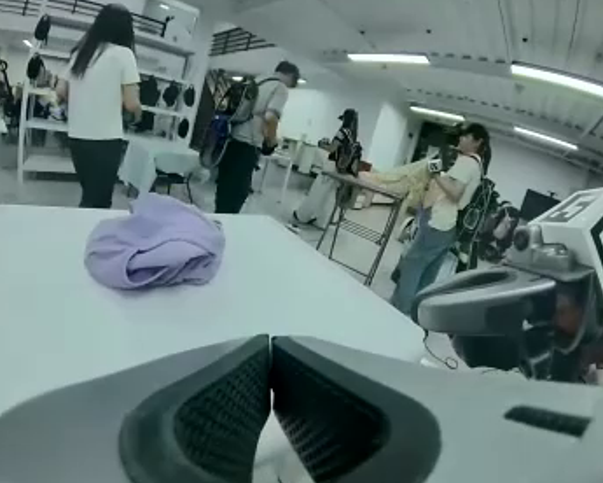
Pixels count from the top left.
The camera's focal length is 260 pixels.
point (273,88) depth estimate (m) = 1.91
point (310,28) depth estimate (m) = 3.39
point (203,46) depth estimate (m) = 2.99
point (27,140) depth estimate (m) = 1.96
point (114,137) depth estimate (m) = 1.08
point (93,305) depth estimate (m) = 0.30
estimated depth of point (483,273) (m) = 0.22
